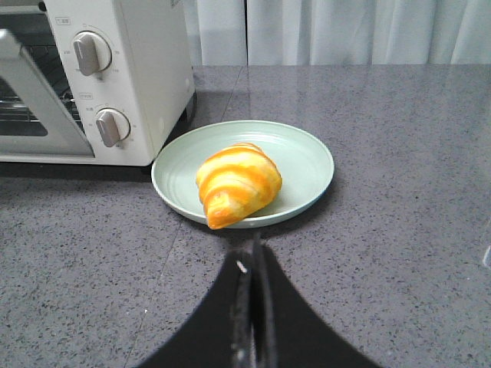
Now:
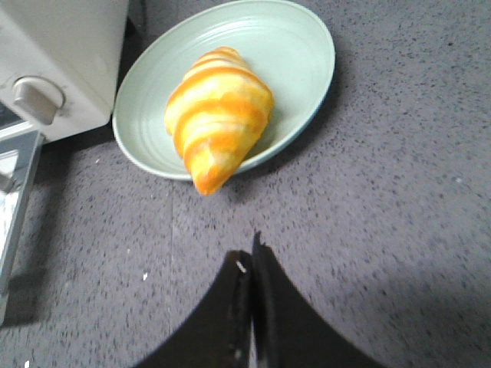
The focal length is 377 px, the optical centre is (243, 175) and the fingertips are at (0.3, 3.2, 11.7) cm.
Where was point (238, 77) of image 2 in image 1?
[264, 159]
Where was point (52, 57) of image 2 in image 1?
[138, 103]
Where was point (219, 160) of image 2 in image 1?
[232, 206]
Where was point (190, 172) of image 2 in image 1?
[207, 208]
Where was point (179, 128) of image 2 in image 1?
[209, 178]
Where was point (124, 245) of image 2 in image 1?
[124, 255]
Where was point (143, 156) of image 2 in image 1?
[166, 195]
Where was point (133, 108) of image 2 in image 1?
[169, 164]
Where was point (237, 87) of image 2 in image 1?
[260, 165]
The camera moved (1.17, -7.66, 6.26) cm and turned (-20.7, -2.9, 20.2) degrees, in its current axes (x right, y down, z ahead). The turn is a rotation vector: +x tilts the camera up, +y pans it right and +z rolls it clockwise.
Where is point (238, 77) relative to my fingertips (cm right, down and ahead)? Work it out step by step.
In image 1: (264, 159)
Lens distortion: small
Without the rotation = (264, 159) rotated by (20.7, 2.9, -20.2) degrees = (253, 6)
Shift in y = 6 - 77 = -71 px
Pixels from centre = 6 - 175 = -169 px
Depth = (focal length * move down - pixels from centre * move ahead) / shift = (377 * (-7.66) - (-169) * 6.26) / (-71) = (-2887.82 - (-1057.94)) / (-71) = -1829.88 / (-71) = 25.8 cm
Right of the camera = (x - centre x) * depth / focal length = (238 - 243) * 25.8 / 377 = -0.3 cm
Down from the camera = (y - centre y) * depth / focal length = (77 - 175) * 25.8 / 377 = -6.7 cm
From the fingertips = (right, down, depth) - fingertips = (-0.3, -6.7, 25.8) - (0.3, 3.2, 11.7) = (-0.6, -9.9, 14.1) cm
Is that point where the fingertips would close? no
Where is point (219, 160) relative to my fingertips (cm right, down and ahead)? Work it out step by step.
In image 1: (232, 206)
Lens distortion: small
Without the rotation = (232, 206) rotated by (20.7, 2.9, -20.2) degrees = (238, 68)
Shift in y = 68 - 160 = -92 px
Pixels from centre = 68 - 175 = -107 px
Depth = (focal length * move down - pixels from centre * move ahead) / shift = (377 * (-7.66) - (-107) * 6.26) / (-92) = (-2887.82 - (-669.82)) / (-92) = -2218 / (-92) = 24.1 cm
Right of the camera = (x - centre x) * depth / focal length = (219 - 243) * 24.1 / 377 = -1.5 cm
Down from the camera = (y - centre y) * depth / focal length = (160 - 175) * 24.1 / 377 = -1.0 cm
From the fingertips = (right, down, depth) - fingertips = (-1.5, -1.0, 24.1) - (0.3, 3.2, 11.7) = (-1.8, -4.2, 12.4) cm
Is that point where the fingertips would close? no
